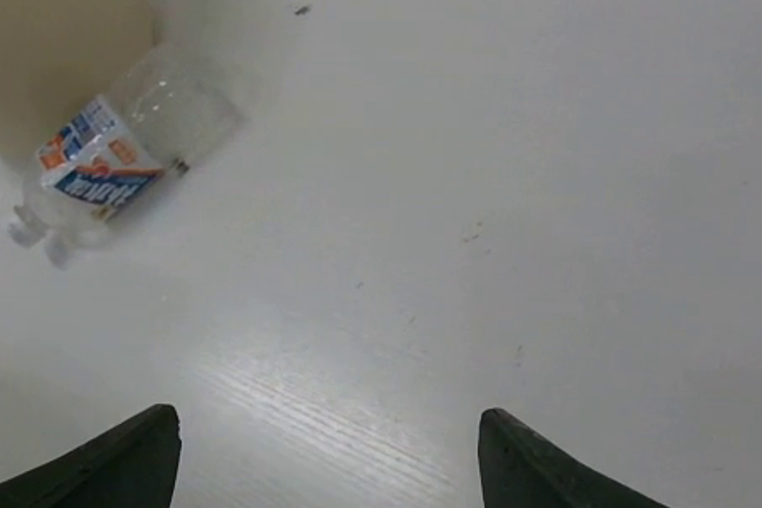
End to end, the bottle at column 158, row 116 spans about 20.5 centimetres.
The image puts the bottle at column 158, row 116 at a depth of 51.2 centimetres.
